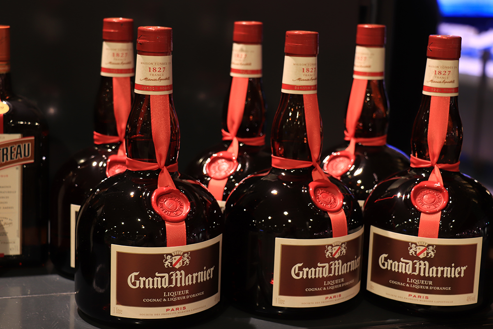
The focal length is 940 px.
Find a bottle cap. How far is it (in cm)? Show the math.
Pixel: (155, 39)
Endpoints: (137, 37), (172, 41)
Size in the image = sqrt((172 - 137)^2 + (41 - 37)^2) = 35 px
Real size: about 3.5 cm
Distance = focal length * real size / size in the image = 940 * 3.5 / 35 = 94.0 cm
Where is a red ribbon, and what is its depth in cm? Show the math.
Pixel: (315, 157)
Endpoints: (303, 94), (335, 237)
Size in the image = sqrt((335 - 303)^2 + (237 - 94)^2) = 147 px
Real size: about 15.0 cm
Distance = focal length * real size / size in the image = 940 * 15.0 / 147 = 95.9 cm
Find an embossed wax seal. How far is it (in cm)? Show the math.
Pixel: (170, 204)
Endpoints: (153, 192), (187, 214)
Size in the image = sqrt((187 - 153)^2 + (214 - 192)^2) = 40 px
Real size: about 4.1 cm
Distance = focal length * real size / size in the image = 940 * 4.1 / 40 = 96.3 cm
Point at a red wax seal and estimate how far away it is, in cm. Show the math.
Pixel: (429, 197)
Endpoints: (411, 195), (448, 199)
Size in the image = sqrt((448 - 411)^2 + (199 - 195)^2) = 37 px
Real size: about 4.0 cm
Distance = focal length * real size / size in the image = 940 * 4.0 / 37 = 101.6 cm
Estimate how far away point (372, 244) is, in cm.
101.3
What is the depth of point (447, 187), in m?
0.990
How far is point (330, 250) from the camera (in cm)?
96.1
